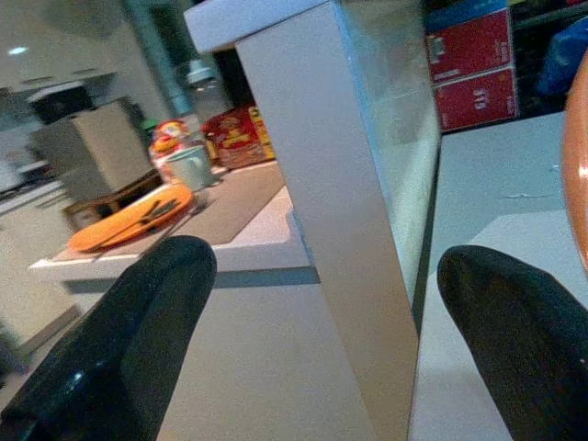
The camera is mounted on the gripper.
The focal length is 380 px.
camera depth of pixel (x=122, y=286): 7.1 centimeters
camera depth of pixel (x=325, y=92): 30.8 centimeters
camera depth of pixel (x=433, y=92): 78.4 centimeters
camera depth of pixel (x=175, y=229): 62.2 centimeters
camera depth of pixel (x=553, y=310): 6.5 centimeters
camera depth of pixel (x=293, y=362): 52.7 centimeters
